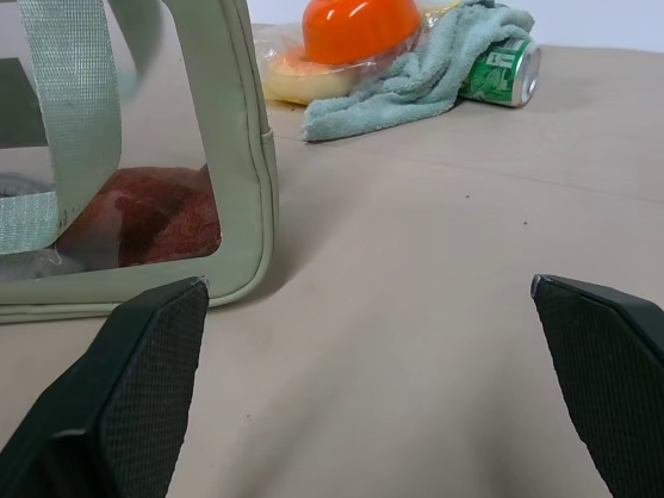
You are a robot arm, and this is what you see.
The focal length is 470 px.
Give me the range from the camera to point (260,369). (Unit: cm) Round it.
19 cm

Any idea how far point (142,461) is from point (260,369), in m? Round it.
0.13 m

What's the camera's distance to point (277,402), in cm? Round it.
18 cm

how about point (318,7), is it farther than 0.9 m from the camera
No

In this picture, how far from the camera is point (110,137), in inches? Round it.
6 in

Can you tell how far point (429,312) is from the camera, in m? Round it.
0.21 m

